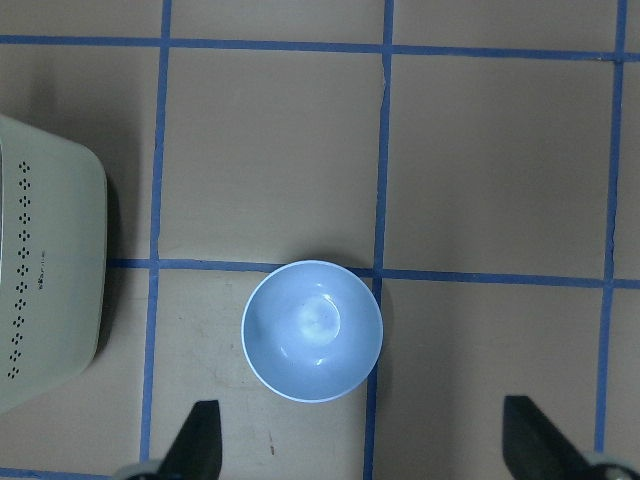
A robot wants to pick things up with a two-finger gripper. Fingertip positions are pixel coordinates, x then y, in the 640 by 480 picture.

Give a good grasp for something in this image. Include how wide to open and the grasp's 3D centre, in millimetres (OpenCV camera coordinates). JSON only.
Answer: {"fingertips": [[329, 330], [387, 347]], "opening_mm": 60, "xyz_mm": [36, 98, 464]}

